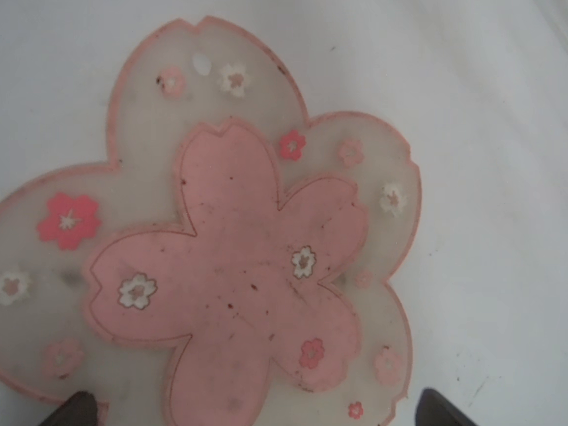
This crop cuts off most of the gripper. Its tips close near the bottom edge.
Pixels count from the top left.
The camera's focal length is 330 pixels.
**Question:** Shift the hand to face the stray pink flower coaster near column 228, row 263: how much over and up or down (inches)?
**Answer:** left 0.3 inches, up 1.0 inches

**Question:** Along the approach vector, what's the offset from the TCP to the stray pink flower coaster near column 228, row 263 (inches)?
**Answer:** ~1.3 inches

